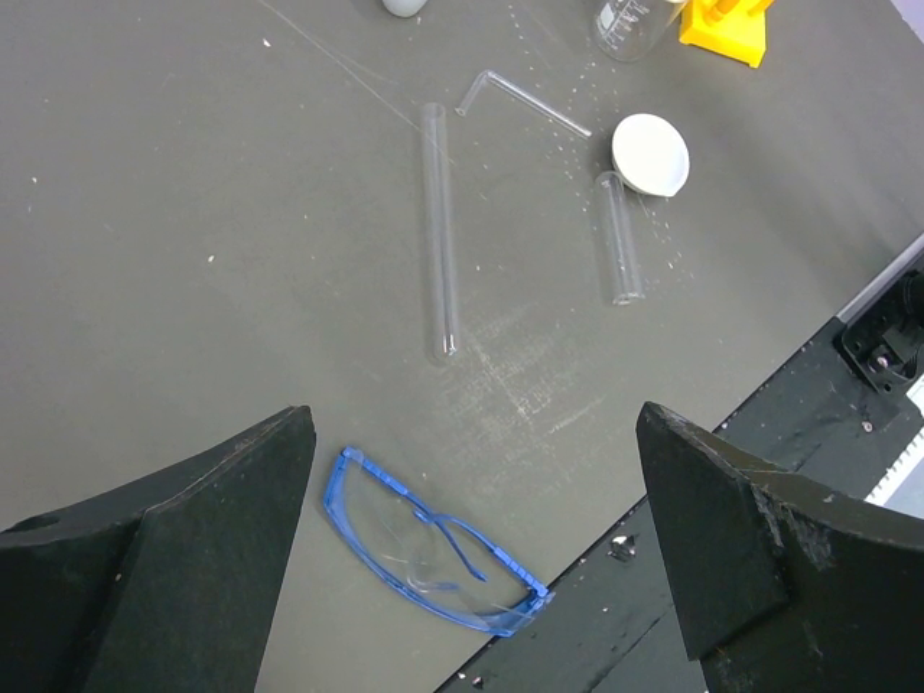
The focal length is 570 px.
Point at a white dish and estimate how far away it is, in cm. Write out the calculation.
Position in the image: (650, 147)
Endpoints: (651, 114), (651, 194)
Apparent span = 194 - 114 = 80 px
True span ≈ 6.3 cm
Depth = focal length · true span / apparent span = 570 · 6.3 / 80 = 44.9 cm
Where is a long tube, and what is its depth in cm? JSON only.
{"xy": [438, 194], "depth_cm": 39.0}
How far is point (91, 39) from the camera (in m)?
0.352
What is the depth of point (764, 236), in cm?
46.0
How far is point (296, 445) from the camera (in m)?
0.136
